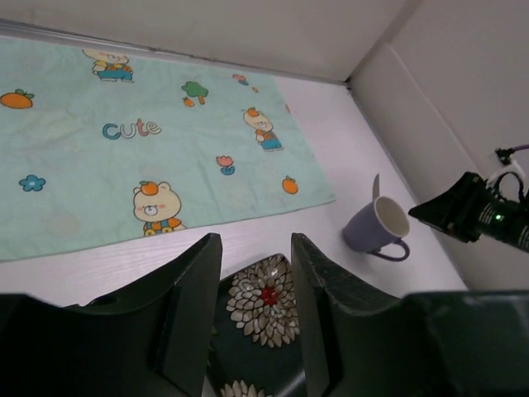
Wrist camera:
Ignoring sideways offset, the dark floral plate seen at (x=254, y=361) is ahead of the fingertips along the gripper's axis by 23 mm.
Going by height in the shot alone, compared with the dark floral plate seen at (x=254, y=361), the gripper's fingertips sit higher.
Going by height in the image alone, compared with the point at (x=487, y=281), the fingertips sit higher.
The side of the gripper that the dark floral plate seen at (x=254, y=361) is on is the left.
